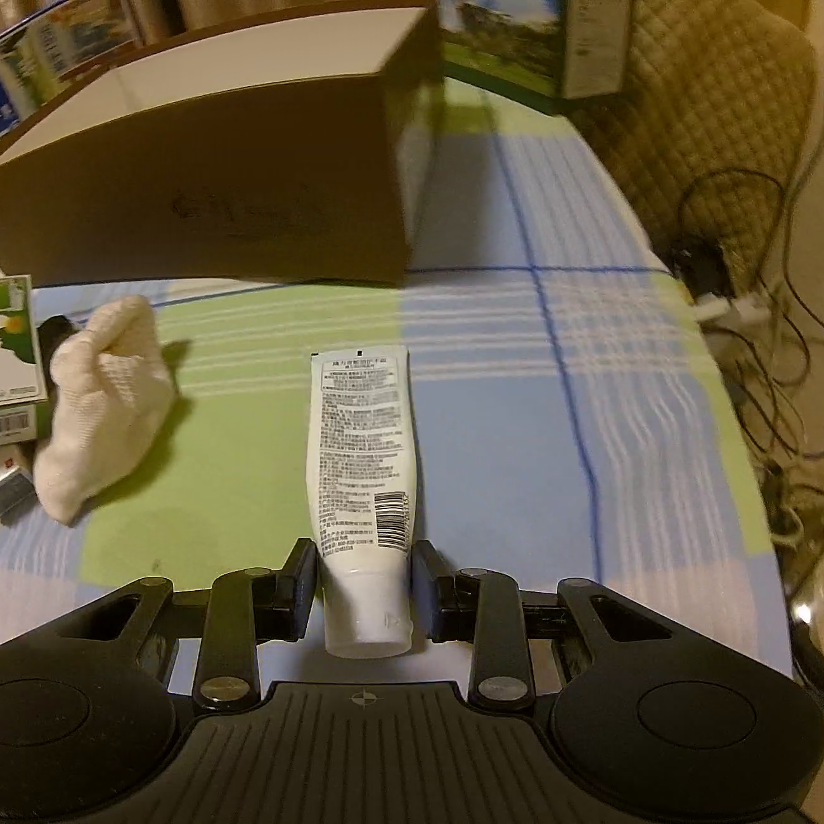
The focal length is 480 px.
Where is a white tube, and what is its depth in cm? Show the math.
Location: (362, 457)
Edge pixels: (308, 502), (416, 502)
Size in the image = 416 - 308 = 108 px
Real size ≈ 3.5 cm
Depth = focal length × real size / size in the image = 480 × 3.5 / 108 = 15.6 cm
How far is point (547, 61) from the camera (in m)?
0.287
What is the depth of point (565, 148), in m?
0.302
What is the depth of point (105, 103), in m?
0.341
